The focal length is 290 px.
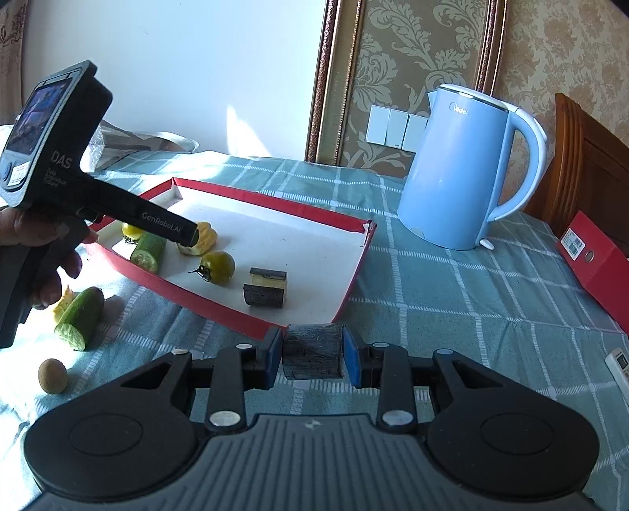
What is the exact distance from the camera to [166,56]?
0.599 m

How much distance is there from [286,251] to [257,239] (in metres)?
0.041

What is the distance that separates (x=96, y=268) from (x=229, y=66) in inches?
24.20

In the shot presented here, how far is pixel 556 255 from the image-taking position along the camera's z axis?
0.451m

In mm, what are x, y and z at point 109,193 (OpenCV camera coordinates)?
(-126, -43, 149)

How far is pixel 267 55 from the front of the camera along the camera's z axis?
591mm

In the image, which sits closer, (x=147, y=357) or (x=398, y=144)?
(x=147, y=357)

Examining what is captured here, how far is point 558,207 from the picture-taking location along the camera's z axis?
555mm

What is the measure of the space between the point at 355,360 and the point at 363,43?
0.655 meters

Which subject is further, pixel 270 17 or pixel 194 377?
pixel 270 17

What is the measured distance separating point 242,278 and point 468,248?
33.8cm

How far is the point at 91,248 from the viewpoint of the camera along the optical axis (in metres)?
0.277

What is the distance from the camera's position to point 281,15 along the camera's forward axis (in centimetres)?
52.0

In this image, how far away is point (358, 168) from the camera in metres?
0.679

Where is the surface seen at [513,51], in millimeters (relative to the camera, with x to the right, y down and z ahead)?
(512, -534, 467)

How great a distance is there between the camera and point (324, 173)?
0.581m

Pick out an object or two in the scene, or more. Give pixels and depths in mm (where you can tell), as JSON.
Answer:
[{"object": "remote", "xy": [619, 364]}, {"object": "blue kettle", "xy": [468, 169], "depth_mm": 351}, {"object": "red box", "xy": [598, 260]}, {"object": "red-rimmed white tray", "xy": [352, 270]}, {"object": "dark eggplant chunk", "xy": [265, 287], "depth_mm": 252}, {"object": "brown kiwi", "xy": [53, 375]}]

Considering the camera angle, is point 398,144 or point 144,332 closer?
point 144,332
